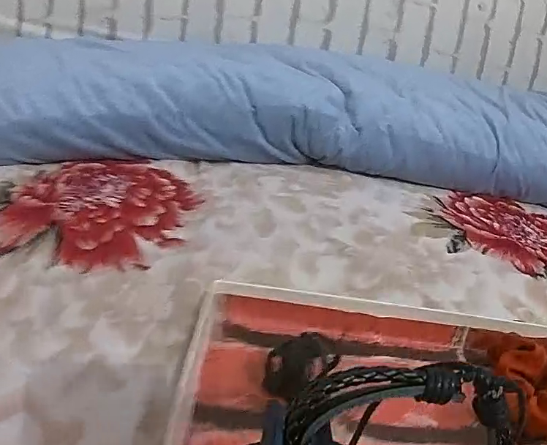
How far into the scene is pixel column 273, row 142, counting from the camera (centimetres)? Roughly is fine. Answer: 64
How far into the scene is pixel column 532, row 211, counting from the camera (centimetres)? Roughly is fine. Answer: 67
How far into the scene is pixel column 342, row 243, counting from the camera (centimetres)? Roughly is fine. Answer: 48
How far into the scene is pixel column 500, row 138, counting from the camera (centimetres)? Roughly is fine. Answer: 67
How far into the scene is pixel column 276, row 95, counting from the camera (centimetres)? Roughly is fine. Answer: 63
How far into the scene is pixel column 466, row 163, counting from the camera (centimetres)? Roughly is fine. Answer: 66
